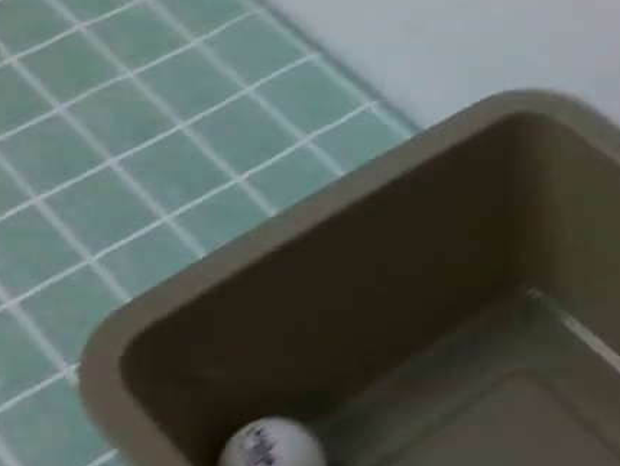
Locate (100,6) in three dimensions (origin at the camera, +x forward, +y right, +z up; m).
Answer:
(0.738, -0.111, 0.121)

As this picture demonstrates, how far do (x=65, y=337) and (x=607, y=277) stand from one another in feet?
0.77

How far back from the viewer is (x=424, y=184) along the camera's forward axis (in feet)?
1.62

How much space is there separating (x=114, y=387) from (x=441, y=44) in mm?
236

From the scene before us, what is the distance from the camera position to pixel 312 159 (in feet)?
2.12

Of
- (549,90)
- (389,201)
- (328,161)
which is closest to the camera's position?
(389,201)

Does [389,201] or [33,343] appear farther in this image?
[33,343]

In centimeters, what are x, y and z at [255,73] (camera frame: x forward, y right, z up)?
(69.2, -2.8, 8.2)

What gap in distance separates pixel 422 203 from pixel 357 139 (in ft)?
0.52

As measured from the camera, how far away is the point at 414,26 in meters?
0.61

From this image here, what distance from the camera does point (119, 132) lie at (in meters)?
0.67

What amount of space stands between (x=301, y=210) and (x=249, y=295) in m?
0.04

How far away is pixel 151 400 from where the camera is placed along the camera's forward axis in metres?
0.46

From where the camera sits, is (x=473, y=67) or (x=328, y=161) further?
(x=328, y=161)

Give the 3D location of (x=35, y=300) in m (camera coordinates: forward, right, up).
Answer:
(0.600, -0.120, -0.030)

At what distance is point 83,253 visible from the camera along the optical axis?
617mm

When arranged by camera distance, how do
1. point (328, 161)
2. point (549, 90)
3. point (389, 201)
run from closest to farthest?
point (389, 201)
point (549, 90)
point (328, 161)

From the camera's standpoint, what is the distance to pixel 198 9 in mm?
732

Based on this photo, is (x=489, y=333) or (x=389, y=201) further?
(x=489, y=333)

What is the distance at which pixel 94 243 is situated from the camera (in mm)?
620

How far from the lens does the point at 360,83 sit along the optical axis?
0.68 meters

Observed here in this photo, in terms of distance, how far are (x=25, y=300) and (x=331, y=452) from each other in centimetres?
16.5

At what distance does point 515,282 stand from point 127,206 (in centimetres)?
19.3
